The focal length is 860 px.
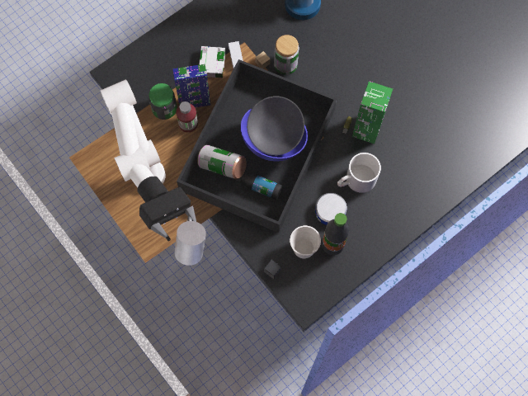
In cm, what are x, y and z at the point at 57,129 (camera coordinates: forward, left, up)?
(345.0, 82.8, 27.3)

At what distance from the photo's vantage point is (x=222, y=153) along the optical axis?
2317mm

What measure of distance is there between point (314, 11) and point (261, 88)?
28.5cm

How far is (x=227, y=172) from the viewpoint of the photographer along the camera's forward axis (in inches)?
90.62

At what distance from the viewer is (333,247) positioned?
7.352 ft

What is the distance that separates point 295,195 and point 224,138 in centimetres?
26.1

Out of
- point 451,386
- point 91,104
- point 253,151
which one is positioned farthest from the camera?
point 91,104

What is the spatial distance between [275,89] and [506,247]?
4.340 feet

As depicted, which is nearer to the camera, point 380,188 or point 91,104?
point 380,188

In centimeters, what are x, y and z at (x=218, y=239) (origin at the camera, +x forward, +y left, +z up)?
(330.5, 17.6, -16.0)

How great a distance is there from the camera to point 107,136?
242.4cm

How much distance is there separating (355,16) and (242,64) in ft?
1.289

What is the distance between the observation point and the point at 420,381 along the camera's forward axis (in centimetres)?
313.5

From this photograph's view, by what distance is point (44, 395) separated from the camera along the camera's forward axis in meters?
3.111

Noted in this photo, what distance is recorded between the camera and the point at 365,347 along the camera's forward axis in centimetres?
317.4

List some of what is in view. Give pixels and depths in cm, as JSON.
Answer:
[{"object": "block", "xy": [272, 269], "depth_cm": 226.8}]

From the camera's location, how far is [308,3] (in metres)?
2.510

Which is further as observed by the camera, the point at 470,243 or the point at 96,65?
the point at 96,65
